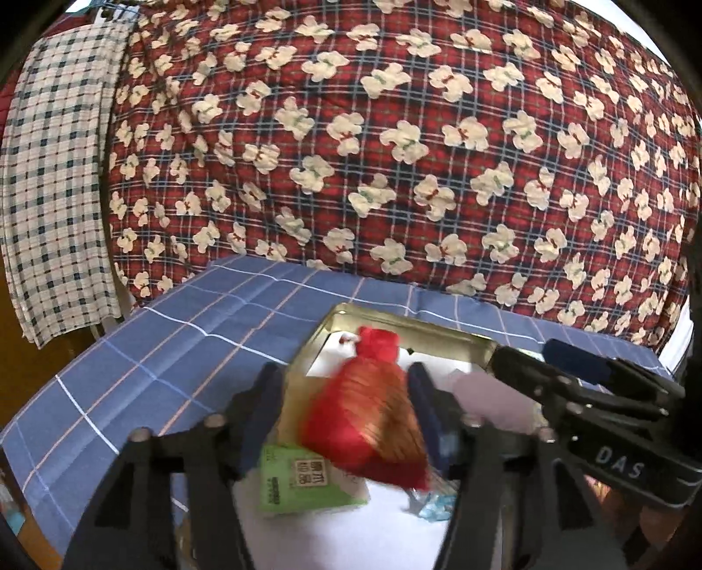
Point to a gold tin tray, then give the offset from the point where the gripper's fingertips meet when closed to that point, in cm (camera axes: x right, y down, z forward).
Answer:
[443,334], offset (11.4, 0.4, 15.6)

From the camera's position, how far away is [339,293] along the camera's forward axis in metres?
0.438

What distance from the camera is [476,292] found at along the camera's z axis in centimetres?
46.5

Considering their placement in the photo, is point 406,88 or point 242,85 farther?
point 242,85

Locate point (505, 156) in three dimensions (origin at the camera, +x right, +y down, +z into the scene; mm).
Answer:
(258, -229, 325)

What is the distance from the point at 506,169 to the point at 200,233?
2.114 feet

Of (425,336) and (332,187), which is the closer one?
(425,336)

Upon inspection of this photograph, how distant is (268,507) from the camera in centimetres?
11.7

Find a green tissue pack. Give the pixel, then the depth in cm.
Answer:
(303, 482), 13.4 cm

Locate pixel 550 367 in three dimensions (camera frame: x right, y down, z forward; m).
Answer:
(0.095, 0.031, 0.093)

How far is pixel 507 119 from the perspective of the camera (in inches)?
11.57

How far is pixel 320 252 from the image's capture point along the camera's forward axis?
505mm

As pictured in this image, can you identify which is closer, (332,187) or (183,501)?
(183,501)

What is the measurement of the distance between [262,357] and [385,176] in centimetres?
32.3

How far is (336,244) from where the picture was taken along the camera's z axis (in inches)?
18.95

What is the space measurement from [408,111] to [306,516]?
0.495 m

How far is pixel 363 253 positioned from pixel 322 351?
0.243 m

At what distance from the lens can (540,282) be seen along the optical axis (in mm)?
421

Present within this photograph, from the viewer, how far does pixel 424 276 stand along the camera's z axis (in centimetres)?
47.2
